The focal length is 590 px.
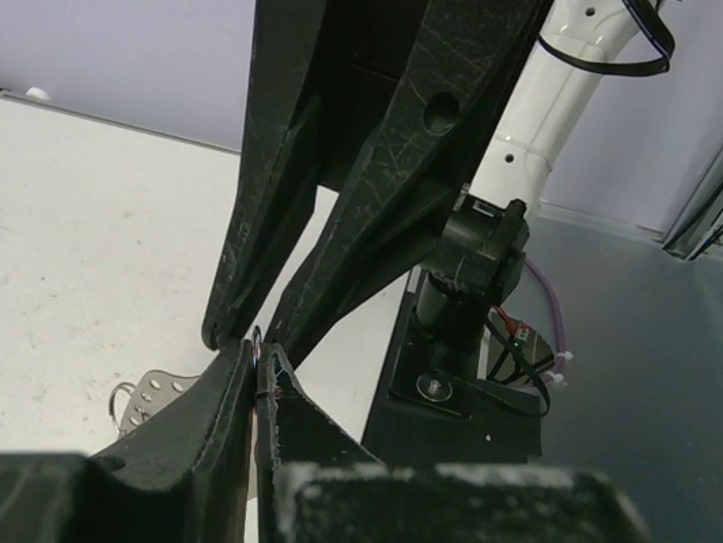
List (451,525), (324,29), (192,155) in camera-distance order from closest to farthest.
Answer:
1. (451,525)
2. (324,29)
3. (192,155)

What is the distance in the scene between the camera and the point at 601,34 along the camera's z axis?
445mm

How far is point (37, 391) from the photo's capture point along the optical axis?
0.439 meters

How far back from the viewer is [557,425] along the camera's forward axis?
516mm

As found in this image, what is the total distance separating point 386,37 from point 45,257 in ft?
1.707

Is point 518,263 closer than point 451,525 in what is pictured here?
No

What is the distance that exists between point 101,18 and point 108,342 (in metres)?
0.524

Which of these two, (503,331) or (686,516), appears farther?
(503,331)

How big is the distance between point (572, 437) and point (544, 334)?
12.3 centimetres

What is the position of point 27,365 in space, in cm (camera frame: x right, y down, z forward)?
(-27.9, 7.9, 45.5)

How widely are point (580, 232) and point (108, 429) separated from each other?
592mm

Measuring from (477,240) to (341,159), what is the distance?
28.4 cm

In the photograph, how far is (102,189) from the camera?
66.6 centimetres

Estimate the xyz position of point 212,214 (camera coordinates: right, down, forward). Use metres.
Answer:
(-0.173, -0.066, 0.666)

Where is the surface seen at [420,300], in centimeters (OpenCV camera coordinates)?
(5.2, 2.7, 55.4)

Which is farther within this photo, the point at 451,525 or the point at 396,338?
the point at 396,338

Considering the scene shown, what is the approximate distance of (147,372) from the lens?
17.96 inches

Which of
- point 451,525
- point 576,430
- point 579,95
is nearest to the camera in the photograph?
point 451,525

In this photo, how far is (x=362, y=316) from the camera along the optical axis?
0.575m

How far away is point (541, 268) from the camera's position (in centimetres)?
69.0

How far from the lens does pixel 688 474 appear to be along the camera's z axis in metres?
0.503

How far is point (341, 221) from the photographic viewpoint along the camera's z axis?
0.150 m

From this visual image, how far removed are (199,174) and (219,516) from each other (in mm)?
690
